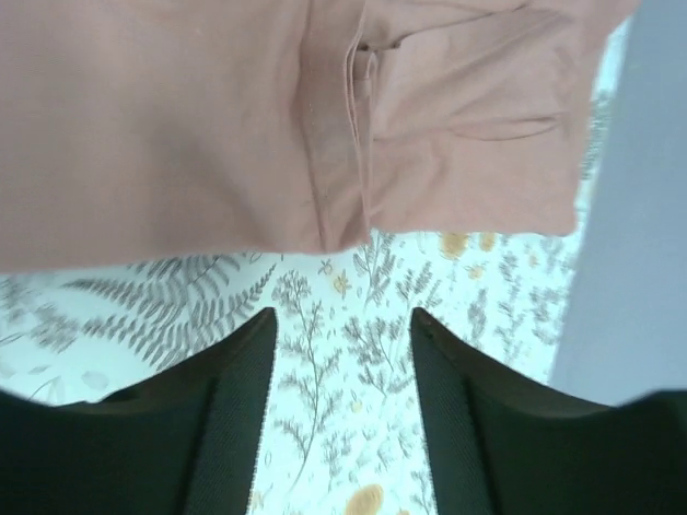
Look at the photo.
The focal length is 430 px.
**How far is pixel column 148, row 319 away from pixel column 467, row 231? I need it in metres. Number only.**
0.223

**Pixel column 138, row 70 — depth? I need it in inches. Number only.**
7.2

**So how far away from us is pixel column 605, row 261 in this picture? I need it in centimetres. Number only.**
42.5

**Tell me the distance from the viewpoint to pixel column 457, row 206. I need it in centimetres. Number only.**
30.5

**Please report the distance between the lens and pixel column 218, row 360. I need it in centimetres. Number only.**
9.6

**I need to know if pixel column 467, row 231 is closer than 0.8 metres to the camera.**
yes

